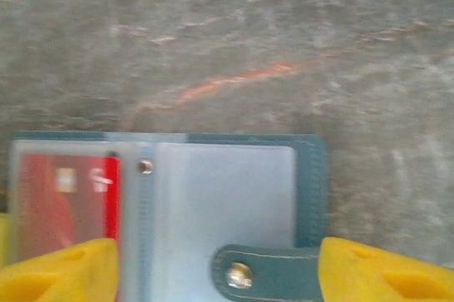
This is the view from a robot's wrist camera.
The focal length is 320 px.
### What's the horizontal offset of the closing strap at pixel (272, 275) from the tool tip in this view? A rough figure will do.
right by 2 cm

